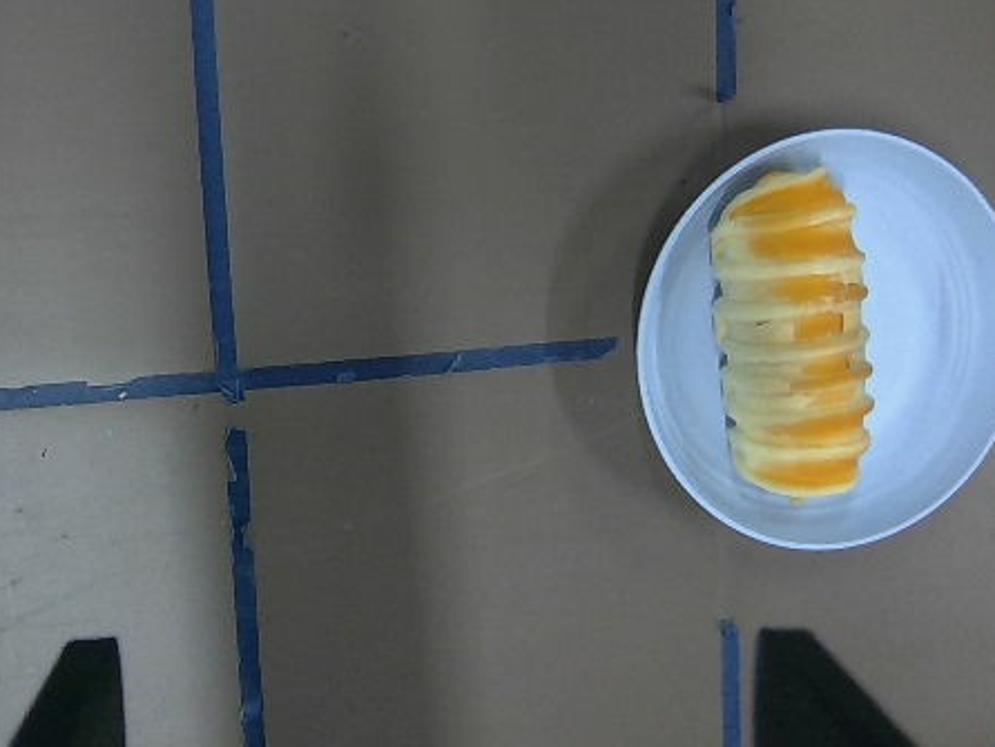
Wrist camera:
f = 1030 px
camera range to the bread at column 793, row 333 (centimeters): 45.9
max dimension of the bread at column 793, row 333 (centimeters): 14.8
